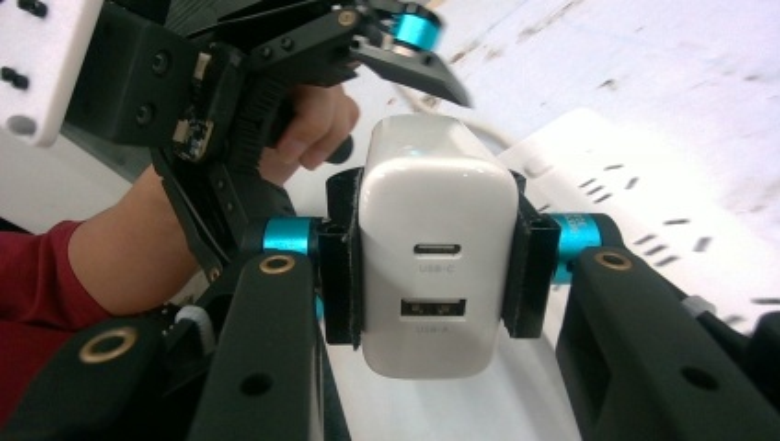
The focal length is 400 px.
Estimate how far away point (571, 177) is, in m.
0.206
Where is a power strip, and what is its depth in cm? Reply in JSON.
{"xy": [595, 169], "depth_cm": 20.1}
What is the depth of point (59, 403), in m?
0.048
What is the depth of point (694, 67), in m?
0.245
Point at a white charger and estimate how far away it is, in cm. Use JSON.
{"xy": [436, 203], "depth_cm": 8.5}
